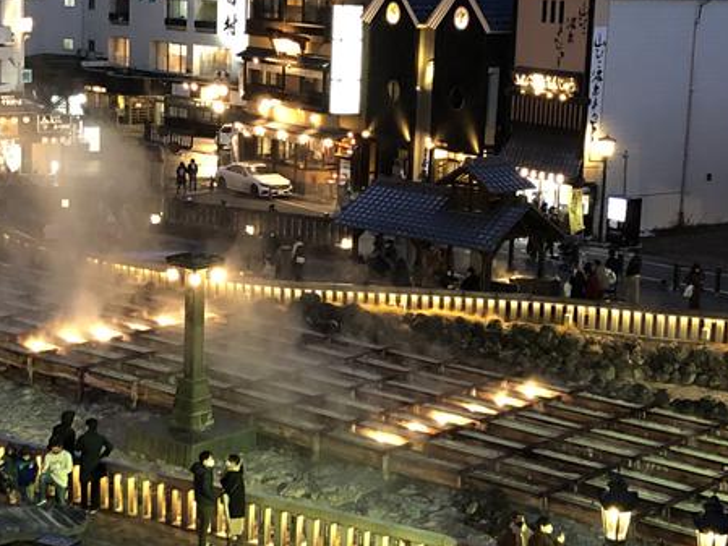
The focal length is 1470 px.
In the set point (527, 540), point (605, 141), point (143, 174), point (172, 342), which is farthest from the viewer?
point (143, 174)

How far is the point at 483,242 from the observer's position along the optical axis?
105ft

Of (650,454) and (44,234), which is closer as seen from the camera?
(650,454)

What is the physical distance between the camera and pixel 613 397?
29268mm

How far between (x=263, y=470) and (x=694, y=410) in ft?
28.7

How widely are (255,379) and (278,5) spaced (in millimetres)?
26275

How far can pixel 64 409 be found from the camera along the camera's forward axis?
28.5 meters

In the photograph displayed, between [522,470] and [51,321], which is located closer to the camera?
[522,470]

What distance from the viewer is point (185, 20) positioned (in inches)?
2809

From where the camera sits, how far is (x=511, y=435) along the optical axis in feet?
86.5

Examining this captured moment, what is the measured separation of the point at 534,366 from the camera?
3163 centimetres

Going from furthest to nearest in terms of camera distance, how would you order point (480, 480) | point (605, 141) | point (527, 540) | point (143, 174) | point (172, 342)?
point (143, 174), point (605, 141), point (172, 342), point (480, 480), point (527, 540)

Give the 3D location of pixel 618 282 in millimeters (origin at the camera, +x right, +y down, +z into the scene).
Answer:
(6030, 232, 35146)

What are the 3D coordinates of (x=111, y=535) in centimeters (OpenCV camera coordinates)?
(-335, 348, 1934)

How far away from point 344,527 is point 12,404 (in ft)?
41.5

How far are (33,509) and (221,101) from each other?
48417 millimetres

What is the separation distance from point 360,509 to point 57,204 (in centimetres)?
2550

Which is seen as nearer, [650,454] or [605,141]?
[650,454]

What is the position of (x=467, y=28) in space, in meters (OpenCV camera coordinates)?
(3.20, -7.57, 45.72)

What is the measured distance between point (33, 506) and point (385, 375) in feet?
39.6

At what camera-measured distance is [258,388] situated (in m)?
28.5

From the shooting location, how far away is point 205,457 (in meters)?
18.6

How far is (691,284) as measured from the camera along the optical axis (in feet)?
110
